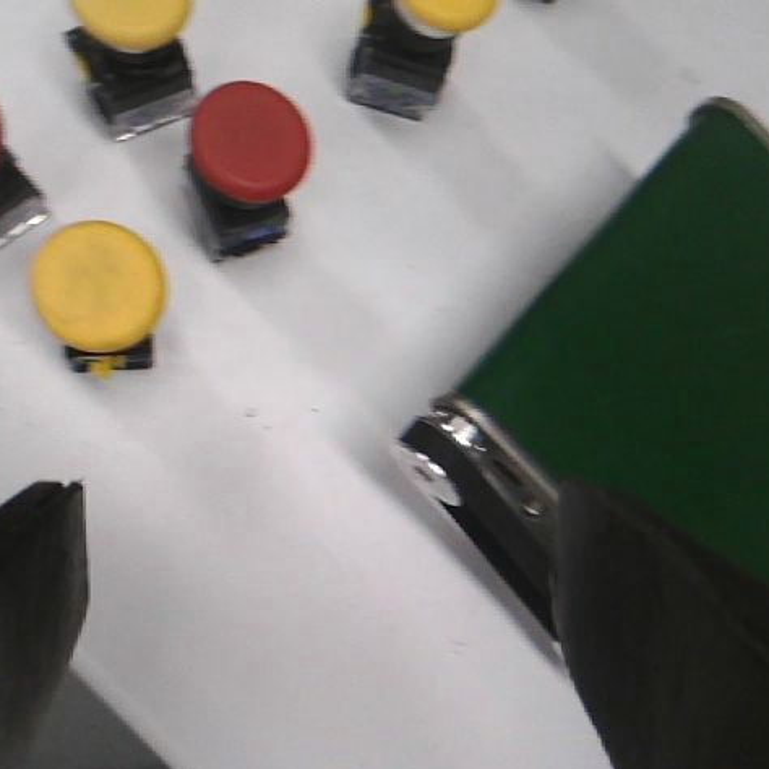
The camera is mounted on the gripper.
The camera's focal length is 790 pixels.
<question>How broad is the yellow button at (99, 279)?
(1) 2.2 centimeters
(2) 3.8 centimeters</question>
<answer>2</answer>
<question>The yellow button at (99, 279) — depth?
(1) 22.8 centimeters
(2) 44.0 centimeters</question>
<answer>1</answer>
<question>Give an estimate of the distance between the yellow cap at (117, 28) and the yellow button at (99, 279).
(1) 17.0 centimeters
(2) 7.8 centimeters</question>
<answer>2</answer>
